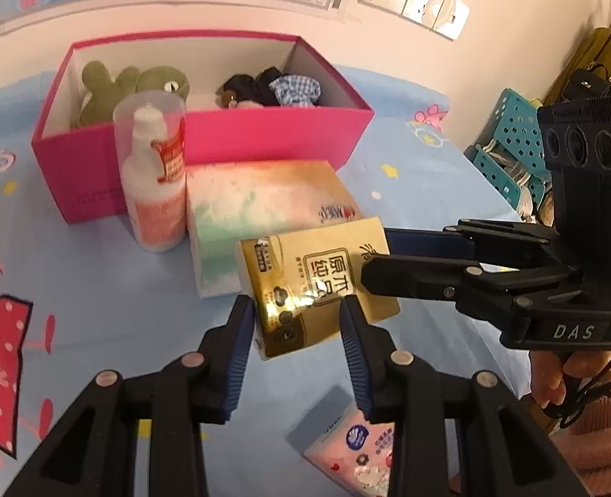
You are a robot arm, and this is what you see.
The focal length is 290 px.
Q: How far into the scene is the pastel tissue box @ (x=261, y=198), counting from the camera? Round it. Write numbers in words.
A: Nineteen centimetres
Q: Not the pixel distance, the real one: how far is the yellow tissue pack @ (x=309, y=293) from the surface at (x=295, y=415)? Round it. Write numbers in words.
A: Ten centimetres
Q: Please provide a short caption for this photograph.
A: Grippers holding a gold packet
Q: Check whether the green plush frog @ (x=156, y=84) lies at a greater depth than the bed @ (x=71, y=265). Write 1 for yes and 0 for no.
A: 1
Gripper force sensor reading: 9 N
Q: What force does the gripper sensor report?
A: 9 N
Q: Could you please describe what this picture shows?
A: Black grippers are positioned around a gold packet above a blue patterned cloth, with a pink open box containing soft toys, a white pump bottle and other packages nearby.
